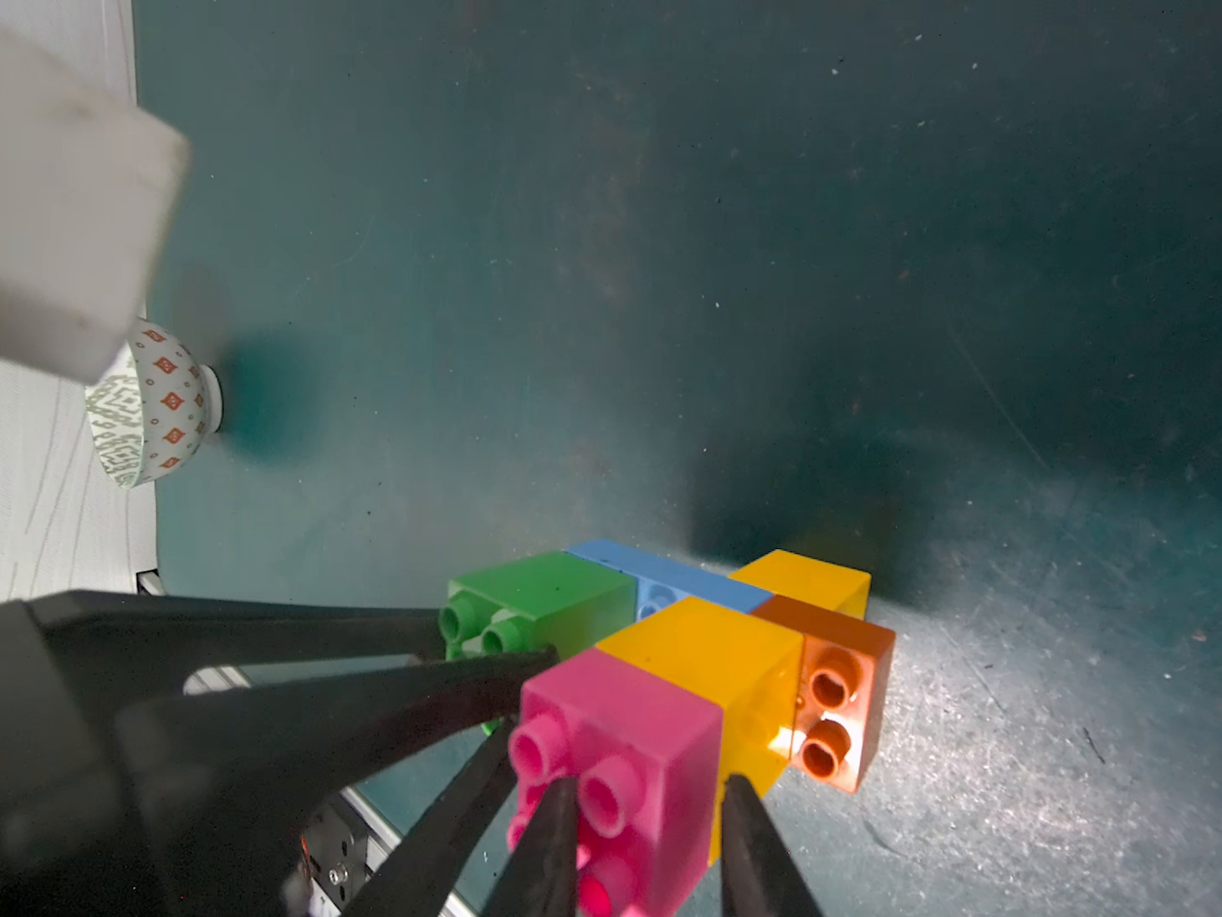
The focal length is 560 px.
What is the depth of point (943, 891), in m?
0.17
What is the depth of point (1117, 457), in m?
0.14
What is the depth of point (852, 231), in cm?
16.9
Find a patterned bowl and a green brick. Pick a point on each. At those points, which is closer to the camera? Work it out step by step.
Patterned bowl: pixel (157, 395), depth ≈ 37.6 cm
Green brick: pixel (498, 615), depth ≈ 13.9 cm
Comparison: 13.9 < 37.6
Answer: green brick
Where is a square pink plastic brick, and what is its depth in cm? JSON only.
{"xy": [615, 730], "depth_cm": 8.9}
